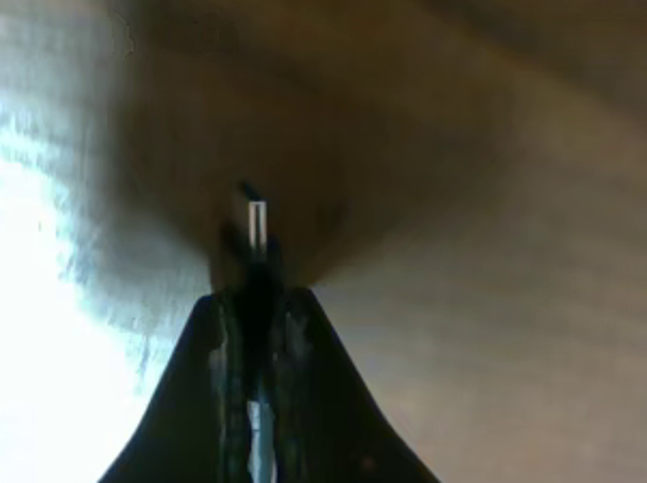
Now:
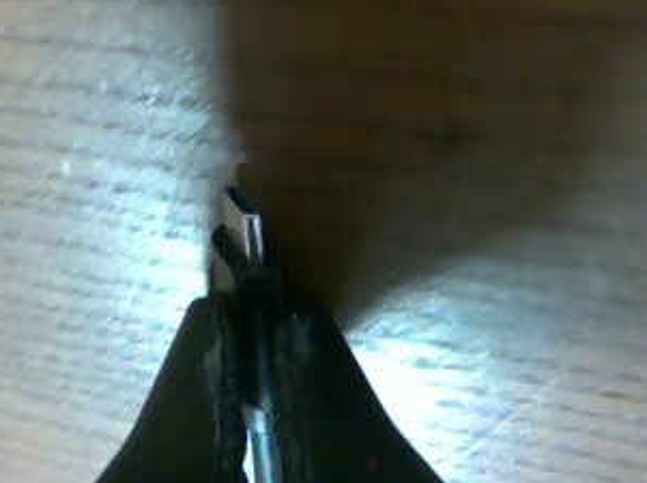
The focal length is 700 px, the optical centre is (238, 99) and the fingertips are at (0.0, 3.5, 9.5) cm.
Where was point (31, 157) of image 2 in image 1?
out of view
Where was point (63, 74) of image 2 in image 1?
[15, 116]
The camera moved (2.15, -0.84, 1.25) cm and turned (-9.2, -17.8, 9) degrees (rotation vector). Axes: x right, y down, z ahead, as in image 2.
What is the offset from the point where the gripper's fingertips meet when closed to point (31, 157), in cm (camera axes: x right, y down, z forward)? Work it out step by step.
Match in image 1: out of view, so can't triangulate
Depth ≈ 9.5 cm
Right of the camera = (x - centre x) · depth / focal length = (31 - 238) · 9.5 / 700 = -2.8 cm
Down from the camera = (y - centre y) · depth / focal length = (157 - 99) · 9.5 / 700 = 0.8 cm
From the fingertips = (right, down, depth) - fingertips = (-2.8, 0.8, 9.5) - (0.0, 3.5, 9.5) = (-2.8, -2.7, 0.0) cm
Would closing now pinch that exact spot? no
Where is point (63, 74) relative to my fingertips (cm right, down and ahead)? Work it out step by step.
Match in image 1: (15, 116)
Lens distortion: small
With the camera's turn undone = (15, 116) rotated by (9.2, 17.8, -9) degrees = (235, 21)
Shift in x = 235 - 63 = 172 px
Pixels from centre = 235 - 238 = -3 px
Depth = (focal length · move right - pixels from centre · move ahead) / shift = (700 · 2.15 - (-3) · 1.25) / 172 = (1505 - (-3.75)) / 172 = 1508.75 / 172 = 8.8 cm
Right of the camera = (x - centre x) · depth / focal length = (63 - 238) · 8.8 / 700 = -2.2 cm
Down from the camera = (y - centre y) · depth / focal length = (74 - 99) · 8.8 / 700 = -0.3 cm
From the fingertips = (right, down, depth) - fingertips = (-2.2, -0.3, 8.8) - (0.0, 3.5, 9.5) = (-2.2, -3.8, -0.7) cm
Would closing now pinch that exact spot? no
